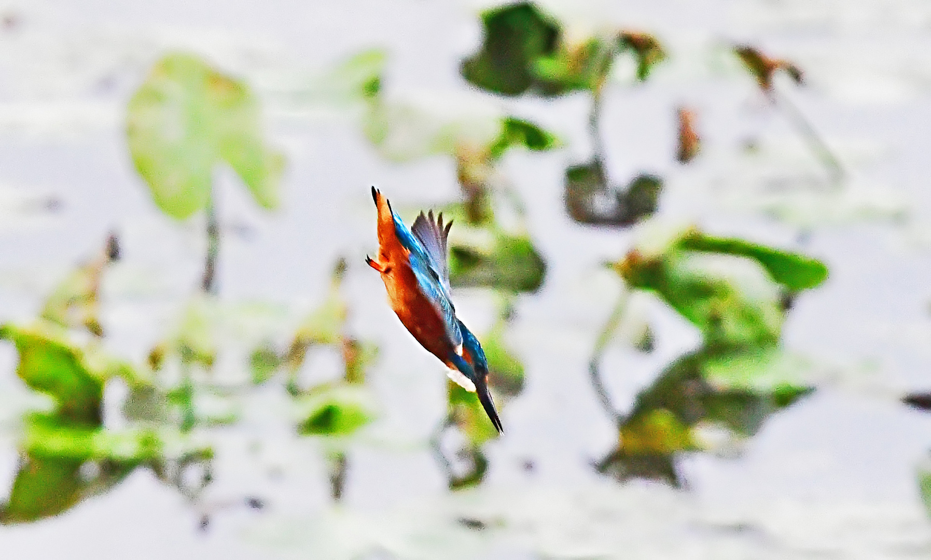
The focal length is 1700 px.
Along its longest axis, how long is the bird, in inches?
6.5 inches.
